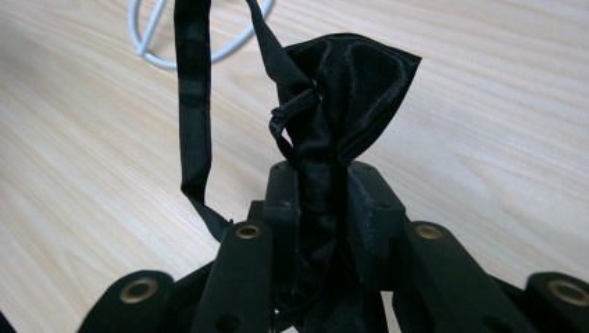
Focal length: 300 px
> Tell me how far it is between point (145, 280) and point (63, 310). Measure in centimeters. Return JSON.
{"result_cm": 22}
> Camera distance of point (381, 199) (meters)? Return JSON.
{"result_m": 0.08}
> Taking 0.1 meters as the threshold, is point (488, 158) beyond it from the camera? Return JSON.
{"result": true}
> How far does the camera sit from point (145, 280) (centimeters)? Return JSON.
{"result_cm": 6}
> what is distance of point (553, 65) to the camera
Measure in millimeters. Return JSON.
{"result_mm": 164}
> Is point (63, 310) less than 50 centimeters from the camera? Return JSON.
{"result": true}
